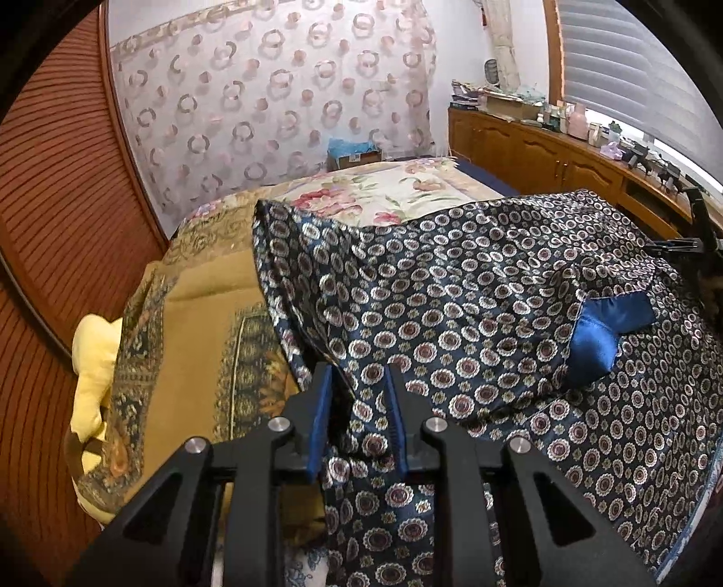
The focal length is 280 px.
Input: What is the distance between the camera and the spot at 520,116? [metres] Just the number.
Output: 1.236
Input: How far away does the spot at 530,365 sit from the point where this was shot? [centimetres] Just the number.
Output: 16.6
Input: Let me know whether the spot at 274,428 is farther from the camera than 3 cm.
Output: Yes.
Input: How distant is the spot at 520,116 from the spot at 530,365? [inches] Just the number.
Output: 72.5
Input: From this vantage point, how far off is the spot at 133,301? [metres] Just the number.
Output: 0.206
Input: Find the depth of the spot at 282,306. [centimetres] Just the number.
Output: 15.9
